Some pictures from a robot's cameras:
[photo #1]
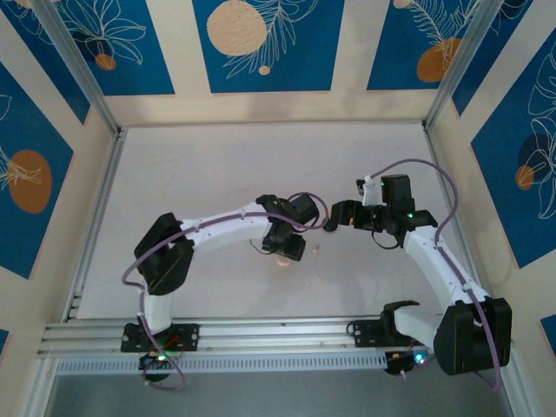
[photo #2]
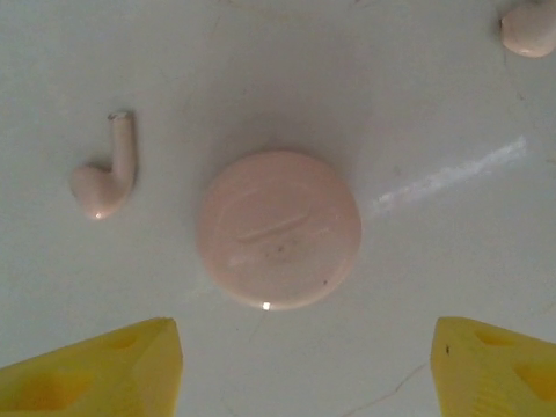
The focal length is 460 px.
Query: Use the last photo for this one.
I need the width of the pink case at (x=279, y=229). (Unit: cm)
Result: 4.8
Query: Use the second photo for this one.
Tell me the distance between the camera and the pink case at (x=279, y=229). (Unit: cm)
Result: 12.8
